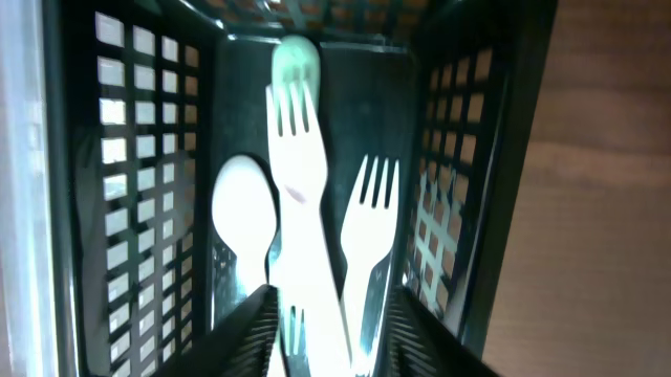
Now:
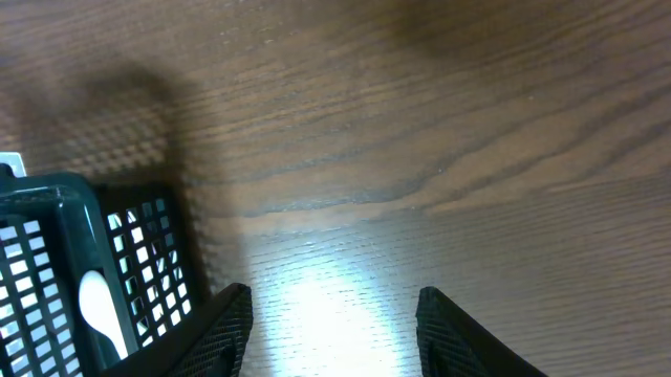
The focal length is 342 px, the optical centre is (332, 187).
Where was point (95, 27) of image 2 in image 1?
out of view
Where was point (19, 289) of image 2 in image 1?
[164, 150]
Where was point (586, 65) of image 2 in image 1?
out of view
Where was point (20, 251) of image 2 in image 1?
[175, 89]
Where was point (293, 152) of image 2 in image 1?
[619, 64]
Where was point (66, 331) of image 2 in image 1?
[188, 236]
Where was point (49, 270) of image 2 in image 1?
[192, 137]
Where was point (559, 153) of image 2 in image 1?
out of view
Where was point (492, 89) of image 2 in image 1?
out of view
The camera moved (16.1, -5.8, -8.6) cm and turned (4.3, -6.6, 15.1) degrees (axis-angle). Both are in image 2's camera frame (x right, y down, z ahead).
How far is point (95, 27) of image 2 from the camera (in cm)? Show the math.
Match in image 1: out of view, so can't triangulate
Depth: about 23.9 cm
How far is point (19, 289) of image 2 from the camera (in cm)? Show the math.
Match in image 1: (164, 150)
Lens distortion: small
Without the rotation = (164, 150) rotated by (-4.3, 6.6, -15.1) degrees = (210, 214)
Parallax in x = 210 - 19 = 191 px
Pixels from centre = 210 - 332 = -122 px
Depth = (focal length * move right - pixels from centre * move ahead) / parallax = (342 * 16.1 - (-122) * (-8.6)) / 191 = (5506.2 - 1049.2) / 191 = 4457 / 191 = 23.3 cm
